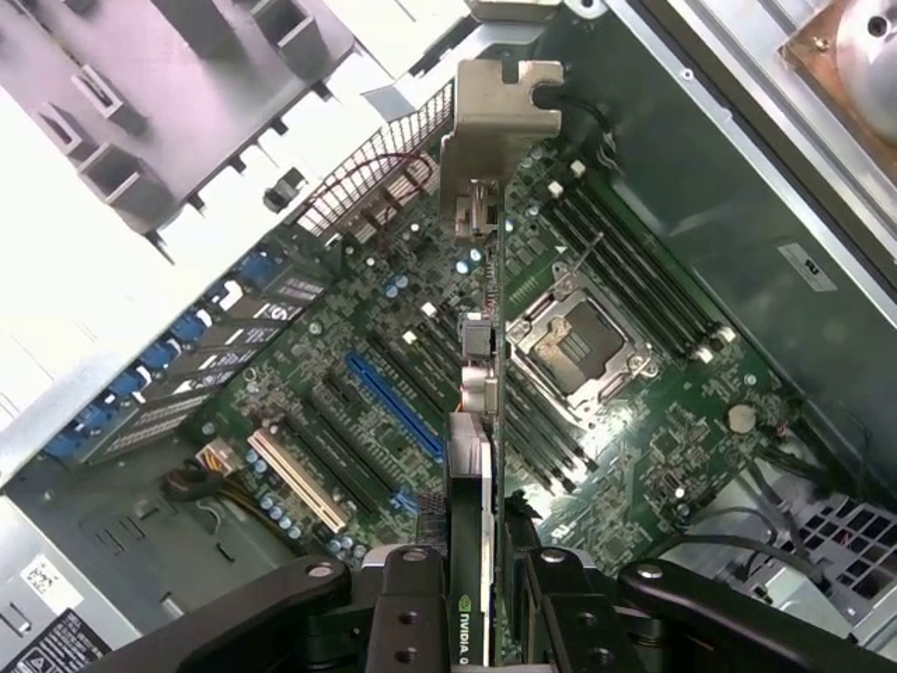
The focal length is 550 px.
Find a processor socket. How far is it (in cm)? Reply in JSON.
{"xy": [580, 351], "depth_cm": 37.3}
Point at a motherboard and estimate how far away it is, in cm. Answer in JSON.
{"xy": [639, 400], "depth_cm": 37.6}
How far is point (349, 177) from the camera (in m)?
0.271
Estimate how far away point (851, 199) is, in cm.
40.6
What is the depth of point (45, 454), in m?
0.257
